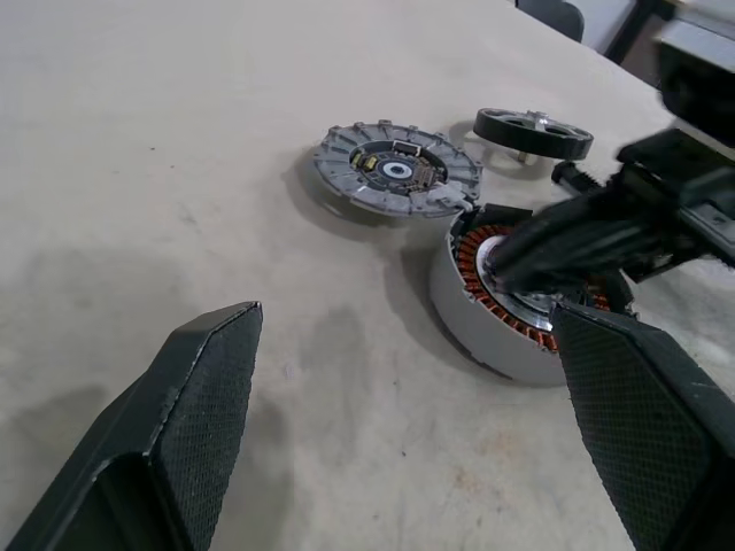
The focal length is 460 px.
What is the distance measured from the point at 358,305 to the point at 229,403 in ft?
0.229

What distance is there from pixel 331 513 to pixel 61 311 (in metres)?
0.085

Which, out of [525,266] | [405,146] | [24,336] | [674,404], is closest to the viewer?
[674,404]

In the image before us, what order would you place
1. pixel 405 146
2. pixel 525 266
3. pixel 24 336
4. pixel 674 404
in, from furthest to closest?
pixel 405 146 → pixel 525 266 → pixel 24 336 → pixel 674 404

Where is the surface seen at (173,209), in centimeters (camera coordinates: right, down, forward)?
(-6.6, -2.5, 15.7)

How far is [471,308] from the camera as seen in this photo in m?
0.146

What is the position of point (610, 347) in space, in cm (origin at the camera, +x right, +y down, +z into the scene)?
(4.2, 1.1, 7.7)

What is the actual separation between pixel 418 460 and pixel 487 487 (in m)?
0.019

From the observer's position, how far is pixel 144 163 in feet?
0.555

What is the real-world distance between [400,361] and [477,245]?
53 millimetres

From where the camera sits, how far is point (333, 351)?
0.135 m

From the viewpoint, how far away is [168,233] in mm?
149

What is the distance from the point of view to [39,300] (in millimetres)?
118

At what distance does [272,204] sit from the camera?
0.567ft

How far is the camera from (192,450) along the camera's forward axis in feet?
0.214

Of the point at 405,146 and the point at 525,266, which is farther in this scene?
the point at 405,146

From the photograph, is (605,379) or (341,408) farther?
(341,408)

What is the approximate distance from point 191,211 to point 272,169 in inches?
1.66

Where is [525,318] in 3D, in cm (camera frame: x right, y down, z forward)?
(5.0, 1.1, 14.4)

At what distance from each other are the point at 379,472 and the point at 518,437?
0.046m

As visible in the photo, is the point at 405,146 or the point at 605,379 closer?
the point at 605,379

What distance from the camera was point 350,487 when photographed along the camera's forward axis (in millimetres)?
108

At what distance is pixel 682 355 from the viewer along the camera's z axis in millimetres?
69
